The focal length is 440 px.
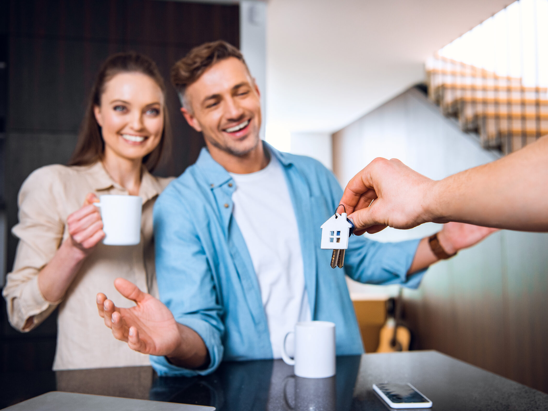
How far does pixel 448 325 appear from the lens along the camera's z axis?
418 centimetres

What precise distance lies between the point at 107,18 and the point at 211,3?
0.57 m

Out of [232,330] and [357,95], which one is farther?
[357,95]

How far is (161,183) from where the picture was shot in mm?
1662

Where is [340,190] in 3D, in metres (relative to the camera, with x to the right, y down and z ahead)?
(0.23, -0.05, 1.53)

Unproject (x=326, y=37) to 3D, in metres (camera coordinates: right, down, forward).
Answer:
(0.41, -1.30, 3.45)

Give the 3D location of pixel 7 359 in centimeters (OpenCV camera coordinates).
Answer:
(-128, 74, 213)

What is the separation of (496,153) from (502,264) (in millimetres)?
861

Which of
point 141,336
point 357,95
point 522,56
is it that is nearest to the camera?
point 141,336

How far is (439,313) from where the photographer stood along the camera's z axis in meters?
4.35

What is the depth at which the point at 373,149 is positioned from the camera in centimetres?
588

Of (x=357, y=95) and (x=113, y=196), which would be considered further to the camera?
(x=357, y=95)

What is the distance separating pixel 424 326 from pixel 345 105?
284 cm

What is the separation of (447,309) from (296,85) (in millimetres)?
2727

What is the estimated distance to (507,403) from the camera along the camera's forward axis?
0.77 m

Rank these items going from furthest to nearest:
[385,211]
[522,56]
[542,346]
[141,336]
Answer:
[522,56] > [542,346] > [141,336] > [385,211]

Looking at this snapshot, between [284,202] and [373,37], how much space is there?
2.53 m

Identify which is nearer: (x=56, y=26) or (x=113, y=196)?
(x=113, y=196)

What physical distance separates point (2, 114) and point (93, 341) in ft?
5.28

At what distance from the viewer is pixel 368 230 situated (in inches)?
28.9

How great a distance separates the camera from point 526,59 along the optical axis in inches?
140

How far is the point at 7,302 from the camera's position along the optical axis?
4.51 ft

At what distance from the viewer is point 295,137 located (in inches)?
297
